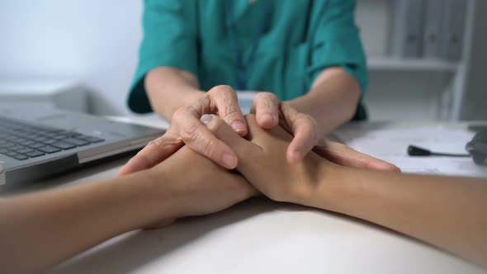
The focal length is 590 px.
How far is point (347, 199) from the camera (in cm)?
60.7
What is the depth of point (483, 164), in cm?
70.9
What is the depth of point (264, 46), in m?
1.11
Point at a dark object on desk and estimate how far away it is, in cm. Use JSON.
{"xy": [429, 153], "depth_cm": 75.9}
